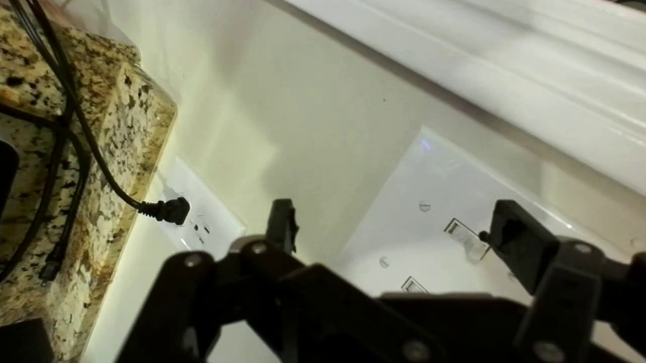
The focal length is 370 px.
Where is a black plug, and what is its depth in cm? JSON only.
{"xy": [169, 210], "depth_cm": 35.3}
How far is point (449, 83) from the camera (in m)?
0.208
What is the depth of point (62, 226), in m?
0.487
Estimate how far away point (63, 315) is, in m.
0.500
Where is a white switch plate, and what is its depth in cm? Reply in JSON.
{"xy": [212, 228], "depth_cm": 34.5}
